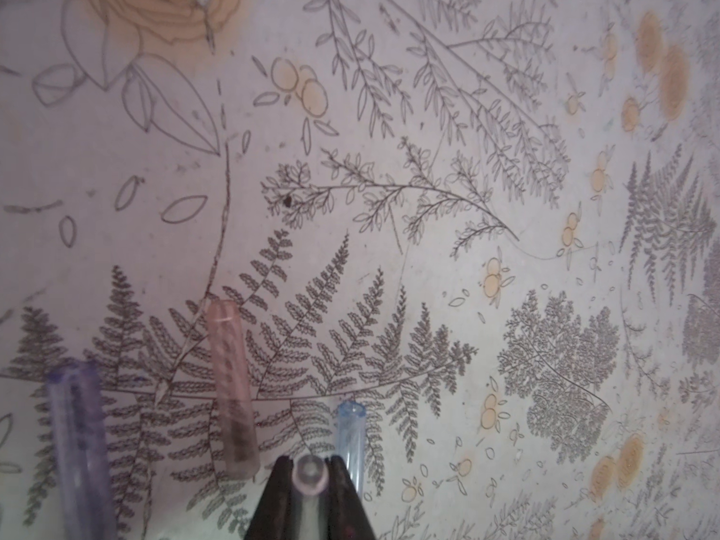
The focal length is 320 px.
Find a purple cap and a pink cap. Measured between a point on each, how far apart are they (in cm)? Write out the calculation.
Purple cap: at (74, 450), depth ≈ 7.7 cm
Pink cap: at (231, 385), depth ≈ 9.3 cm
Difference across the image ≈ 3.5 cm
Depth difference = 9.3 - 7.7 = 1.6 cm
Distance = √(difference across the image² + depth difference²) = √(3.5² + 1.6²) = 3.8 cm
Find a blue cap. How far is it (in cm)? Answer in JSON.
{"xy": [350, 435], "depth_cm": 11.2}
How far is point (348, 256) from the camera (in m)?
0.105
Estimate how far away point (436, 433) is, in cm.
13.4
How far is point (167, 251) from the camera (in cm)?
8.2
